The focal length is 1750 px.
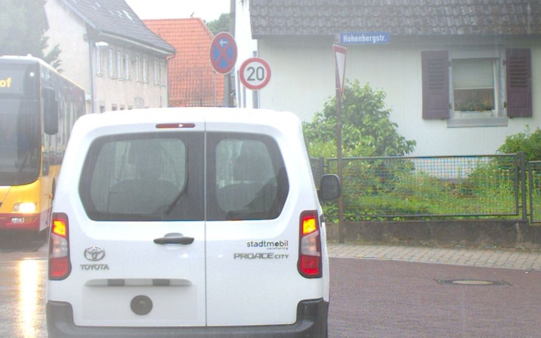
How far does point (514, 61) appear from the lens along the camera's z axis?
32.8 metres

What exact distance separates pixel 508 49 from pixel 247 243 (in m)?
22.8

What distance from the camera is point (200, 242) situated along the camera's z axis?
10499mm

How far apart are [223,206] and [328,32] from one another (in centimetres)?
2186

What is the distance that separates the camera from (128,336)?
10476 mm

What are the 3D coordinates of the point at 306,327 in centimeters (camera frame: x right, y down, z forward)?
(22, 95, 1060)

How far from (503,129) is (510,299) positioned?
15765 millimetres

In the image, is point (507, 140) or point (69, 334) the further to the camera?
point (507, 140)

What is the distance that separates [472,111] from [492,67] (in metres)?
0.92

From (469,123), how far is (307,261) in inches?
884

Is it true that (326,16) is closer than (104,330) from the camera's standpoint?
No

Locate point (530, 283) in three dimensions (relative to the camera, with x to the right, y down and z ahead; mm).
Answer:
(2822, 1234, 19055)

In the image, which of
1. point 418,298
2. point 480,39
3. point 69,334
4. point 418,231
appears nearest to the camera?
point 69,334

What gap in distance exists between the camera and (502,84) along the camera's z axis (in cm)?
3303

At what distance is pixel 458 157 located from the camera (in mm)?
32671

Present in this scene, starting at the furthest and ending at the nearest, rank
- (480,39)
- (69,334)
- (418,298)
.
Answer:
(480,39), (418,298), (69,334)

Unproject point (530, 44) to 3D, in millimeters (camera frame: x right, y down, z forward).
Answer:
(4811, -2303, 32581)

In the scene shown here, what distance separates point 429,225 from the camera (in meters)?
23.0

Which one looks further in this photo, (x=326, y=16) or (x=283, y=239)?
(x=326, y=16)

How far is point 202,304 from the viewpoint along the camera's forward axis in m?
10.5

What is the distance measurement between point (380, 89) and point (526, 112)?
3019mm

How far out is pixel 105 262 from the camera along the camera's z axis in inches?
414

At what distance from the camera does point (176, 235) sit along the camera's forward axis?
413 inches
